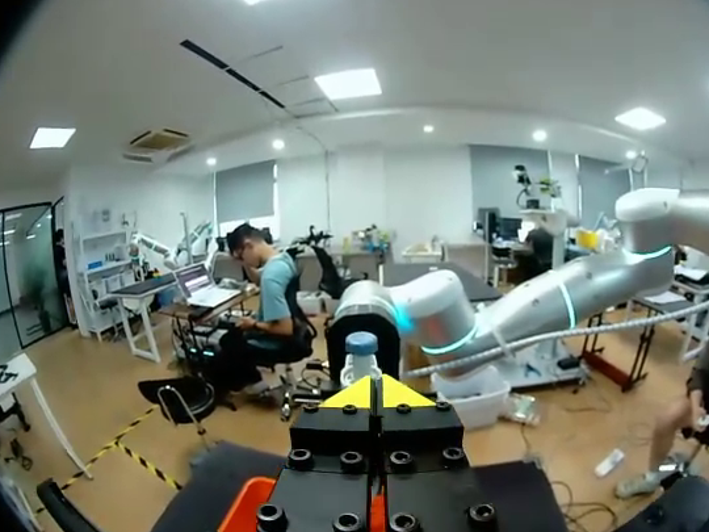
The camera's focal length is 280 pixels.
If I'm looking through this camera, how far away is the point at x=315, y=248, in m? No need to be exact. About 2.8 meters
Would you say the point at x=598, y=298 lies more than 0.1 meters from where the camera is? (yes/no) Yes
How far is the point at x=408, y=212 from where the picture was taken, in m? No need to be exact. About 4.8 meters
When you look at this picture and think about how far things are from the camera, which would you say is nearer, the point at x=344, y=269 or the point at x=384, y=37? The point at x=384, y=37
